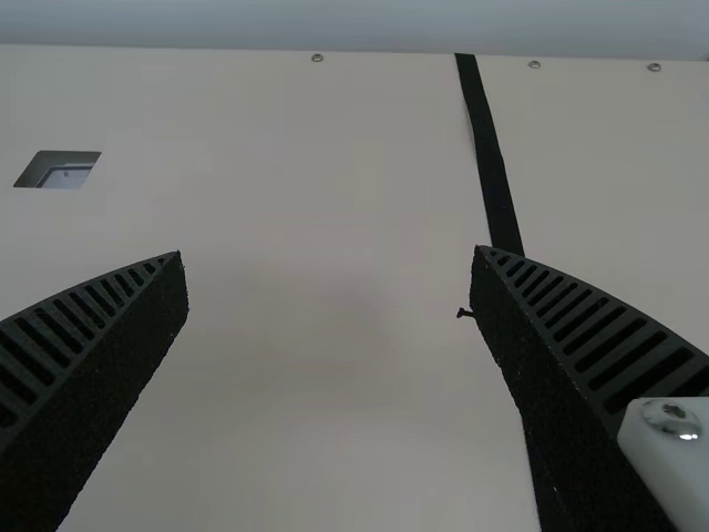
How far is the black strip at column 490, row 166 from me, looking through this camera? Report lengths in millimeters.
398 mm
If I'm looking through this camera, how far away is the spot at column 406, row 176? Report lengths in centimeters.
39 cm
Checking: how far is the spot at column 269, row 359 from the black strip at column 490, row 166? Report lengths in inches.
10 in
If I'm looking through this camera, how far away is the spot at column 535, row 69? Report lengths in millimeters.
498 mm
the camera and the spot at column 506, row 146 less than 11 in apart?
no
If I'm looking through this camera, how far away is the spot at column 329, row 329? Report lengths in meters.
0.30 m
